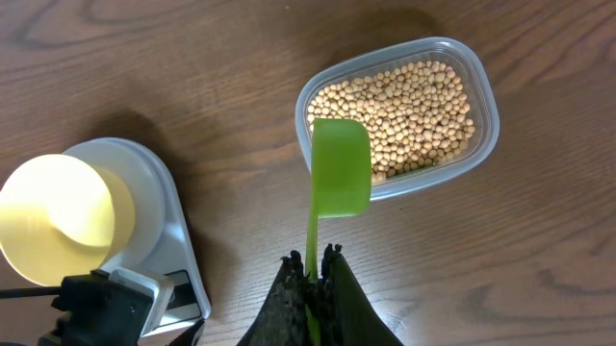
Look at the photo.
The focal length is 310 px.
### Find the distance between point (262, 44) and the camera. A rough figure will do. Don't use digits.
thirty-five centimetres

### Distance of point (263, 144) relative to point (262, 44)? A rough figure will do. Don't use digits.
eleven centimetres

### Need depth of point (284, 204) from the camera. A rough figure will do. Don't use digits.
thirty-four centimetres

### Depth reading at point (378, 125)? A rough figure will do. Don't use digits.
twenty-eight centimetres

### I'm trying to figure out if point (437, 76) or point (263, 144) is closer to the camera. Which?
point (437, 76)

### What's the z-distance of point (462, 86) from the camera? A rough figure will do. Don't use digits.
twenty-seven centimetres

